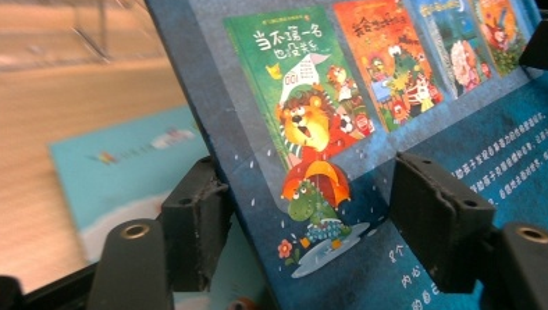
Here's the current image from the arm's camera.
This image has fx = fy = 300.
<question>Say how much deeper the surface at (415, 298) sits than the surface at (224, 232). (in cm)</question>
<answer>Approximately 2.6 centimeters.</answer>
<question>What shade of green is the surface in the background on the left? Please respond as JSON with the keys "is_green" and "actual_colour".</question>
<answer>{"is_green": false, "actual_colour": "light brown"}</answer>
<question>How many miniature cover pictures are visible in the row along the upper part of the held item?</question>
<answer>Four cover pictures</answer>
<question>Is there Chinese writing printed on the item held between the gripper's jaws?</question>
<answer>Yes, Chinese writing is printed on the held item.</answer>
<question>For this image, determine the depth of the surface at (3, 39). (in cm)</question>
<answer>Approximately 22.3 centimeters.</answer>
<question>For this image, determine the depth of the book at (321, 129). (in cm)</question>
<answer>Approximately 10.9 centimeters.</answer>
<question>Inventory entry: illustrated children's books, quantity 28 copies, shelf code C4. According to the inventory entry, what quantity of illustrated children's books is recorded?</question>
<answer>The recorded quantity is 28 copies.</answer>
